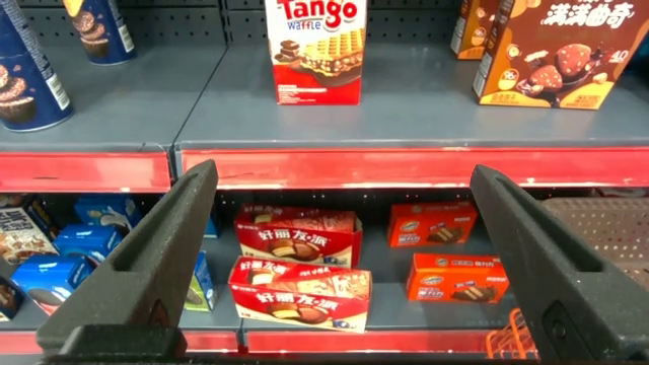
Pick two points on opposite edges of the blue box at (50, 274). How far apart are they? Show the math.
Physical size ≈ 9.5 cm
Edge pixels: (29, 296), (67, 258)
Size in pixels = √((67 − 29)² + (296 − 258)²) = 54 px
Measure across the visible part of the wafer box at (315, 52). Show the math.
Physical size ≈ 10.9 cm
Edge pixels: (270, 52), (363, 52)
Size in pixels = 363 − 270 = 93 px
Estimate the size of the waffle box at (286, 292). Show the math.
Physical size ≈ 24.1 cm
Edge pixels: (230, 285), (370, 303)
Size in pixels = √((370 − 230)² + (303 − 285)²) = 141 px
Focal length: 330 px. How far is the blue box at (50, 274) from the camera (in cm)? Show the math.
Depth = focal length × physical size ÷ size in pixels = 330 × 9.5 ÷ 54 = 58.1 cm
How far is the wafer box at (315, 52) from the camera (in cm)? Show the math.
Depth = focal length × physical size ÷ size in pixels = 330 × 10.9 ÷ 93 = 38.7 cm
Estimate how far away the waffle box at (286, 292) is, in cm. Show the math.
Depth = focal length × physical size ÷ size in pixels = 330 × 24.1 ÷ 141 = 56.4 cm
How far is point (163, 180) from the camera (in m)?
0.368
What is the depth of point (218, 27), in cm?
55.4
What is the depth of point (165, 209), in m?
0.094
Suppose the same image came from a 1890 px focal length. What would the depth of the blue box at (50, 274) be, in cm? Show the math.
Depth = focal length × physical size ÷ size in pixels = 1890 × 9.5 ÷ 54 = 332.5 cm
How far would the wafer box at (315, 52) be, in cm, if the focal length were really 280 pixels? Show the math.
Depth = focal length × physical size ÷ size in pixels = 280 × 10.9 ÷ 93 = 32.8 cm
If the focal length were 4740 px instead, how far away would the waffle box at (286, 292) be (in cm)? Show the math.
Depth = focal length × physical size ÷ size in pixels = 4740 × 24.1 ÷ 141 = 810.2 cm
